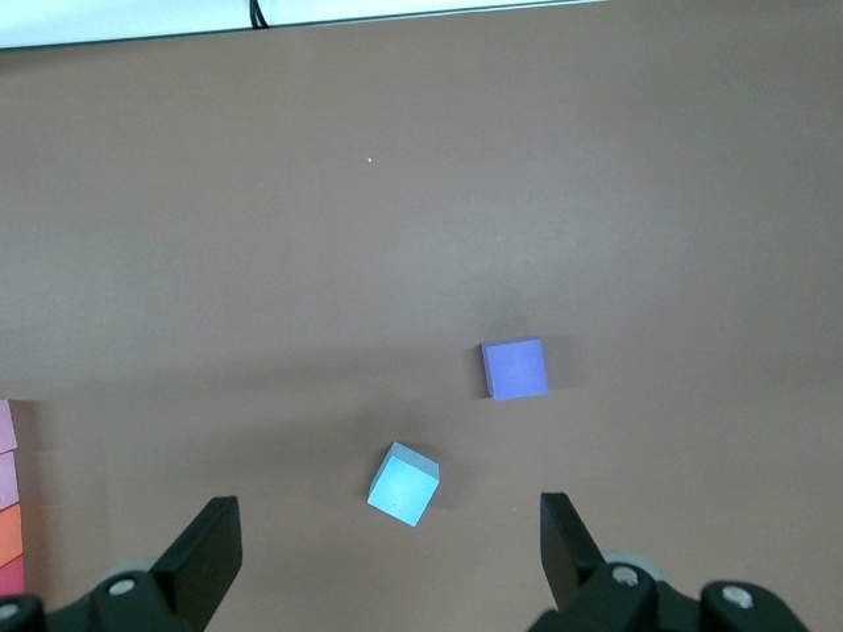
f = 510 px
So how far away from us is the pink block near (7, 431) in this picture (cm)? roughly 60.7 centimeters
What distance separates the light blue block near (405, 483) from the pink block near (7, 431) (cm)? roughly 48.5 centimeters
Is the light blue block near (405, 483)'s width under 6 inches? yes
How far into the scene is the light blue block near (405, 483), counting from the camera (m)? roughly 0.557 meters
